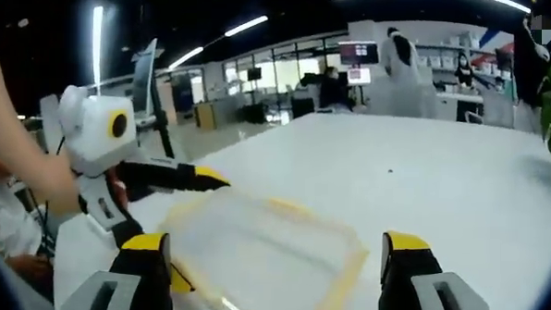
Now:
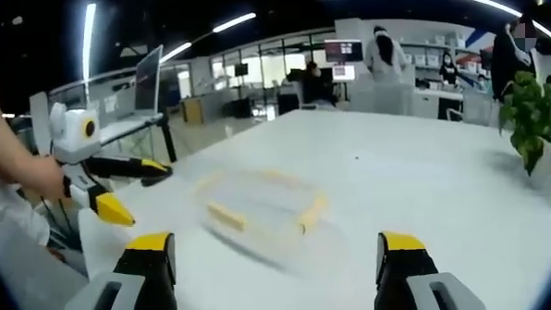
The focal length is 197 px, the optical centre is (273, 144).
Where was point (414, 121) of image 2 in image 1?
[441, 125]
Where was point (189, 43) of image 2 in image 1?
[201, 48]
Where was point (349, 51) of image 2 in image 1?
[365, 53]
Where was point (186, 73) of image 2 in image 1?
[199, 78]
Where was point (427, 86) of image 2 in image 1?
[443, 89]
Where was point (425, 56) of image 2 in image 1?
[440, 58]
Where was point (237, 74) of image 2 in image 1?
[250, 79]
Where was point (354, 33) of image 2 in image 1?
[368, 36]
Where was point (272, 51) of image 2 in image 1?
[285, 55]
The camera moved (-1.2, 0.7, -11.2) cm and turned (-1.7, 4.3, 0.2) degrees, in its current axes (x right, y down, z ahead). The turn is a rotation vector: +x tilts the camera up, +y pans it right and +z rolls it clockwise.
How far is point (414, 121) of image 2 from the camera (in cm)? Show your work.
Same point in image 1: (441, 125)
Lens distortion: too large to triangulate
Depth by eye ~ 76.1 cm
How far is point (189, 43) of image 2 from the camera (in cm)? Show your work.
Same point in image 1: (201, 48)
Lens distortion: too large to triangulate
Depth by eye ~ 482.0 cm
